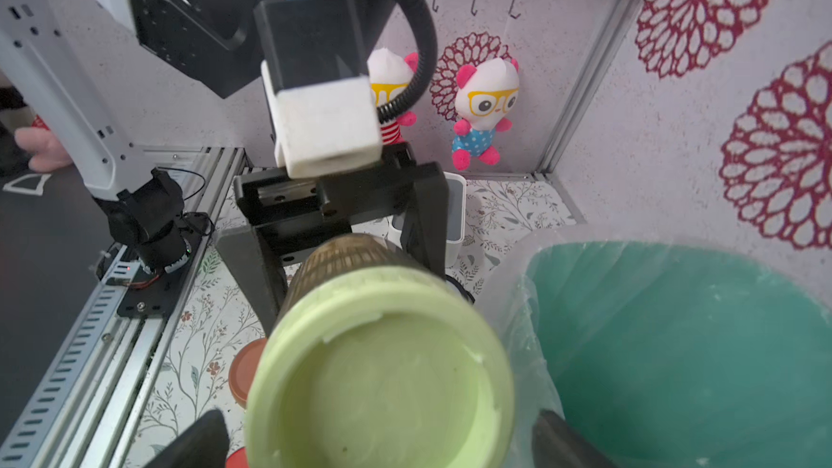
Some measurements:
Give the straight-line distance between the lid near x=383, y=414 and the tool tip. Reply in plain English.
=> Approximately 0.014 m.
